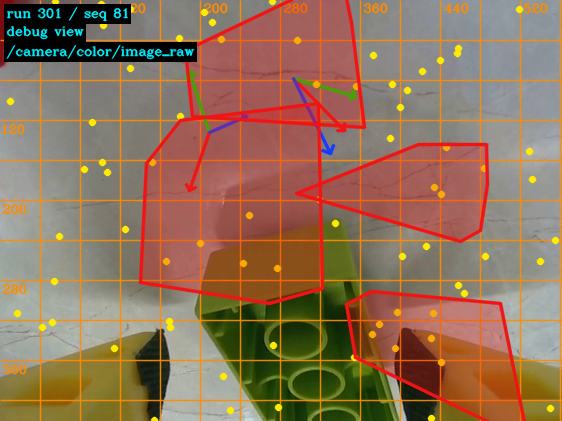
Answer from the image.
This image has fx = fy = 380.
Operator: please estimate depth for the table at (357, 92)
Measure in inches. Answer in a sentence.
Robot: The distance between the lens and the table at (357, 92) is 2.8 inches.
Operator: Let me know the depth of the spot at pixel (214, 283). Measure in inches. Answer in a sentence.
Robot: The picture puts the spot at pixel (214, 283) at a depth of 3.1 inches.
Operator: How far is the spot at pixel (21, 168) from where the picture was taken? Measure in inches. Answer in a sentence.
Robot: The z-distance from the camera to the spot at pixel (21, 168) is 3.2 inches.
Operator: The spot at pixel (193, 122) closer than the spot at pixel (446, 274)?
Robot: yep
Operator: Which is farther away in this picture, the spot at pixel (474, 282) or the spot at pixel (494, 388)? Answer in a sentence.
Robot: Between the spot at pixel (474, 282) and the spot at pixel (494, 388), the object deeper in the scene is the spot at pixel (474, 282).
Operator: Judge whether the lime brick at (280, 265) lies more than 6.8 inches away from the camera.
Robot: nope
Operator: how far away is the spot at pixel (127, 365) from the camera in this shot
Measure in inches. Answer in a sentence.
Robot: Looking through the camera, the spot at pixel (127, 365) is about 2.8 inches away.
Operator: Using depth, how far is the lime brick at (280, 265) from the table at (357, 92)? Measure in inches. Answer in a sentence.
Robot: The vector from the lime brick at (280, 265) to the table at (357, 92) has a length of 1.5 inches.
